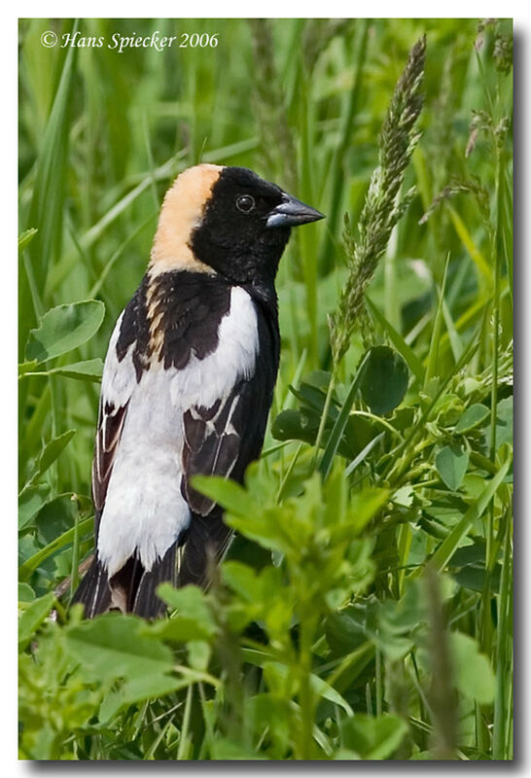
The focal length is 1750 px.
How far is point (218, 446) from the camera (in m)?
0.540
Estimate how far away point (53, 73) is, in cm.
59.6
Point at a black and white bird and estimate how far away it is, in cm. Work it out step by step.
Pixel: (187, 386)
Opposite edges: (128, 608), (245, 168)
Size in the image = sqrt((245 - 128)^2 + (608 - 168)^2) = 455 px
Actual size ≈ 14.3 cm
Depth = focal length * actual size / size in the image = 1750 * 14.3 / 455 = 55.0 cm
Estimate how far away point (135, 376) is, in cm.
55.4
